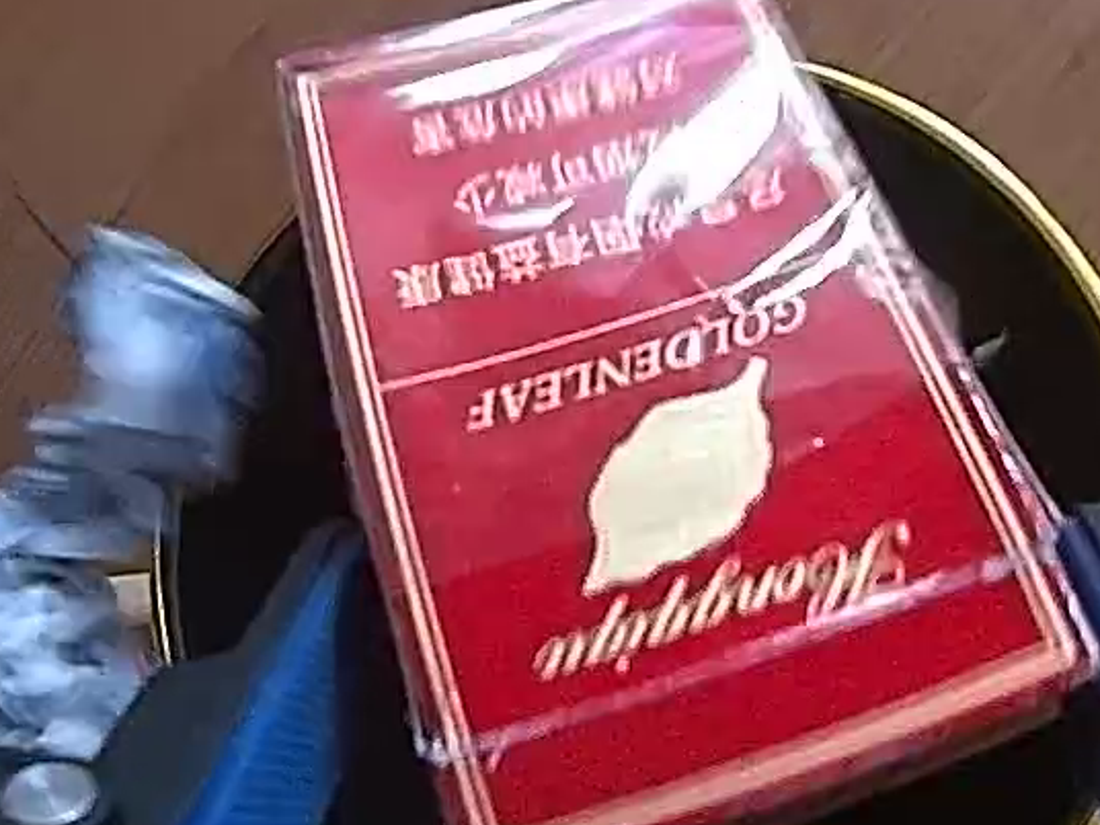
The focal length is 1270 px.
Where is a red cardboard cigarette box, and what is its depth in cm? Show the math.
Location: (702, 512)
Edge pixels: (358, 491), (951, 336)
Span in pixels = √((951 − 358)² + (491 − 336)²) = 613 px
True span ≈ 5.4 cm
Distance from the camera = focal length × true span ÷ span in pixels = 1270 × 5.4 ÷ 613 = 11.2 cm
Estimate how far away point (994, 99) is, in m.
0.552
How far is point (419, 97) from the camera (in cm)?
12.8
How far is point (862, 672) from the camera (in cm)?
9.6
